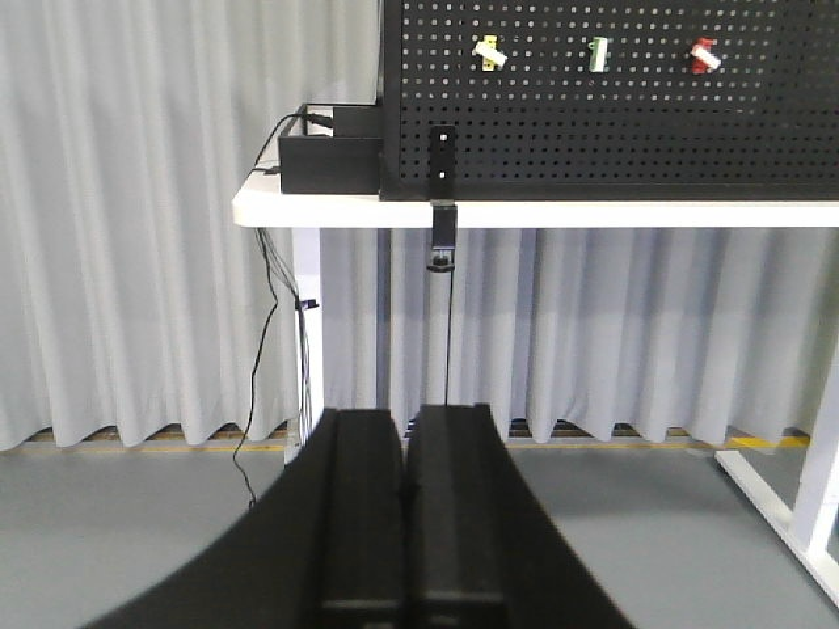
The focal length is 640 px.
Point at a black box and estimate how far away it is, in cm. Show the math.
Location: (319, 163)
Edges: (278, 148), (380, 148)
Size in pixels = 380 - 278 = 102 px
Physical size ≈ 12.8 cm
Distance = focal length · physical size / size in pixels = 640 · 12.8 / 102 = 80.3 cm
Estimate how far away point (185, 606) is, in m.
0.065
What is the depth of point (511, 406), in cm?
178.5
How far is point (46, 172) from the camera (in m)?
1.490
